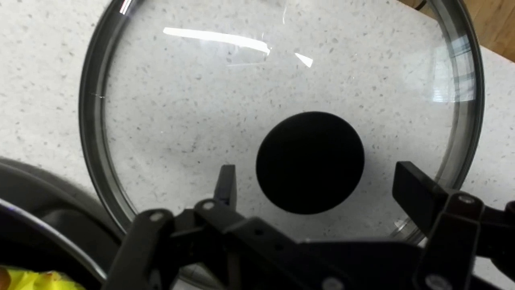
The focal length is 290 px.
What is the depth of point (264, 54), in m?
0.20
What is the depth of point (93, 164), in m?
0.20
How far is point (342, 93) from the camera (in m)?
0.21
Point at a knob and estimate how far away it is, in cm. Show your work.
Pixel: (310, 163)
Endpoints: (271, 201), (349, 123)
Size in pixels = sqrt((349 - 271)^2 + (201 - 123)^2) = 110 px
Real size ≈ 5.7 cm
Distance from the camera = focal length * real size / size in pixels = 290 * 5.7 / 110 = 15.0 cm
